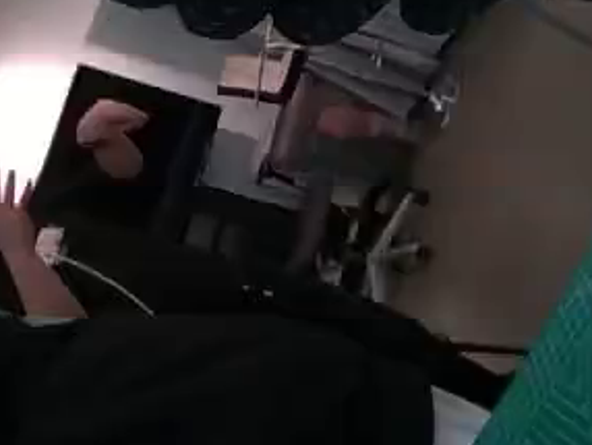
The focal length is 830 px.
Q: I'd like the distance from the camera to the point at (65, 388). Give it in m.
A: 0.601 metres.
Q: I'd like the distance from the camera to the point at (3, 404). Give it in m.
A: 0.584 metres.
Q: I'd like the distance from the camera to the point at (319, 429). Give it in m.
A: 0.640 metres.
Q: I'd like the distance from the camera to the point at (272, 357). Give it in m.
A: 0.666 metres.
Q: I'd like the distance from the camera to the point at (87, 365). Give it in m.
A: 0.620 metres.
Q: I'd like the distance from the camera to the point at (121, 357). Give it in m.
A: 0.630 metres.
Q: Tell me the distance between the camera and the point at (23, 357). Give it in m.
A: 0.617 metres.
